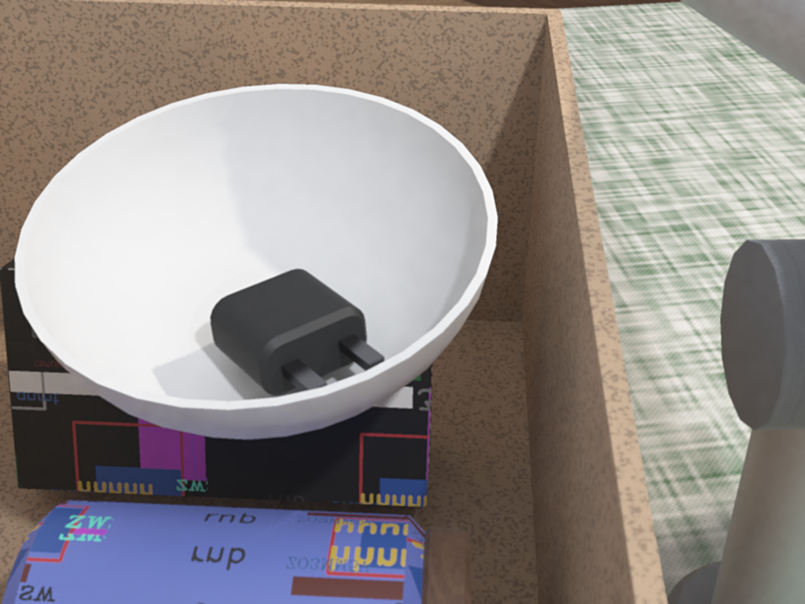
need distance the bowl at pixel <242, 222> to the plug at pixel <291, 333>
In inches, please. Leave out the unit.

3.5

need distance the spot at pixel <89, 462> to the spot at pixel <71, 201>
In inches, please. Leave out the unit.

4.6

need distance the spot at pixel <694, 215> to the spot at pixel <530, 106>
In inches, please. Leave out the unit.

8.3

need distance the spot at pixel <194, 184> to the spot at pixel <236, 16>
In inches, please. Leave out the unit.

4.5

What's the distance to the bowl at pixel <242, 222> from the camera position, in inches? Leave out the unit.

17.6

